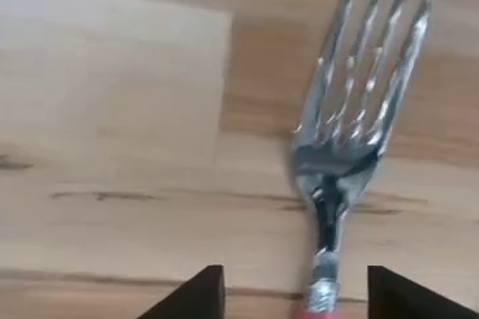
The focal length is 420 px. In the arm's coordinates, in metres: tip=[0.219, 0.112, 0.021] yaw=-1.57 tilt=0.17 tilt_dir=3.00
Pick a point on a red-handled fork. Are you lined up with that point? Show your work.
Red-handled fork: at (329, 236)
Spot straight below the gripper: (296, 218)
Gap right in the image ≈ 0.011 m
Gap up in the image ≈ -0.005 m
Image right, in the arm's axes = (cos(yaw), sin(yaw)) = (cos(-1.57), sin(-1.57)) = (0.001, -1.000)
Image up, in the arm's axes = (-sin(yaw), cos(yaw)) = (1.000, 0.001)
Move = gap right × image right + gap up × image up = 0.011 × (0.001, -1.000) + (-0.005) × (1.000, 0.001) = (-0.005, -0.011) m
Goal = tip + move = (0.219, 0.112) + (-0.005, -0.011) = (0.214, 0.101) m
Distance to move = √((-0.005)² + (-0.011)²) = 0.012 m
Lined up (within 0.02 m)? 0.012 < 0.02, so yes
